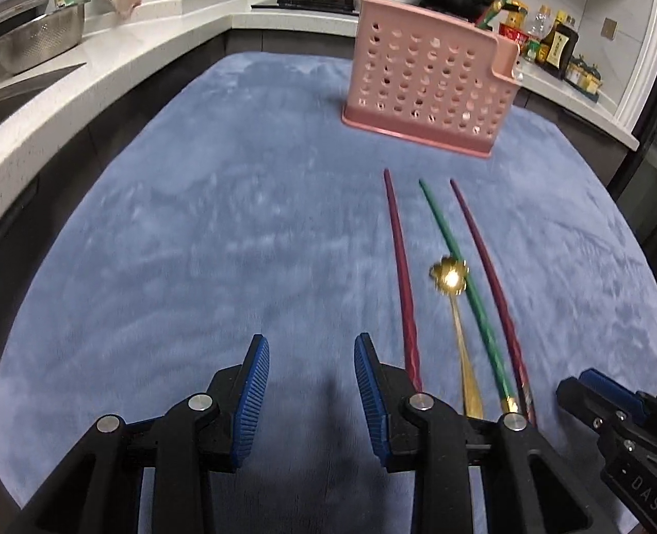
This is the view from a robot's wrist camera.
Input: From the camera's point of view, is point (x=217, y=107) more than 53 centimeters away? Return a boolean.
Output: false
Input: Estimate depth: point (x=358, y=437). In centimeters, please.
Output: 15.0 centimeters
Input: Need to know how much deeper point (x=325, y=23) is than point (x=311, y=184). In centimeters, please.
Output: 31.1 centimeters
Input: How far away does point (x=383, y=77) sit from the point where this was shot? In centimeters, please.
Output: 27.6 centimeters
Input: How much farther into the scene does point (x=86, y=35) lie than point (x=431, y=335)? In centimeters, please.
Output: 30.5 centimeters
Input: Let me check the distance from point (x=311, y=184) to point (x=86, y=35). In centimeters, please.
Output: 89.0 centimeters
